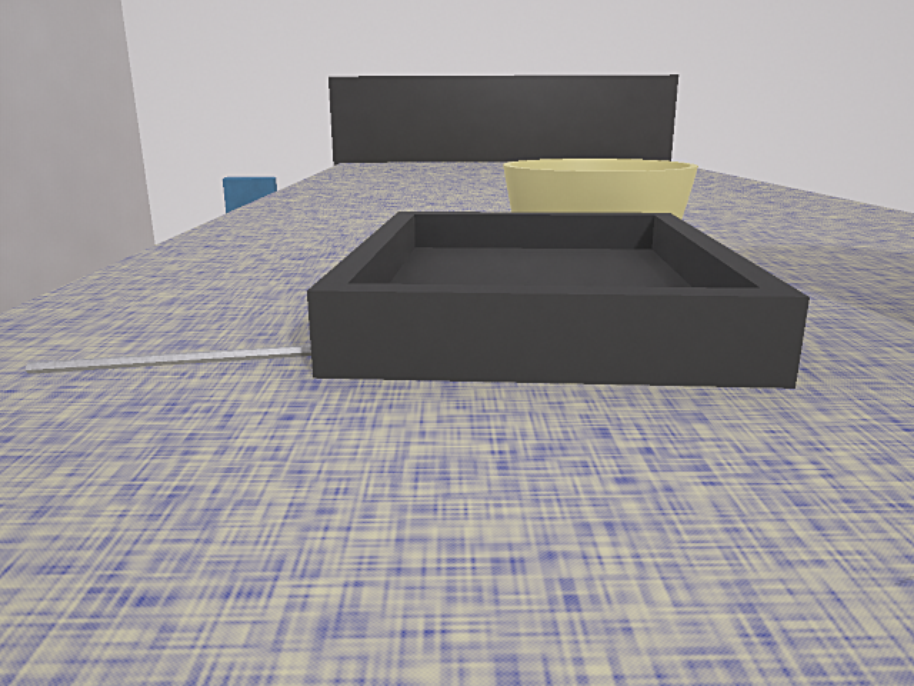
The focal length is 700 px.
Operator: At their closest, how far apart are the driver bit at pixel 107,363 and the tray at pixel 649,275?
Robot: roughly 5 millimeters
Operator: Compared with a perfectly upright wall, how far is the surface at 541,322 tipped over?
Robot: roughly 0°
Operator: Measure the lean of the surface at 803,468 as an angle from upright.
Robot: roughly 90°
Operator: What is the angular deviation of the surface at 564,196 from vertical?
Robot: roughly 12°
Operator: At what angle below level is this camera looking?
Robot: roughly 18°
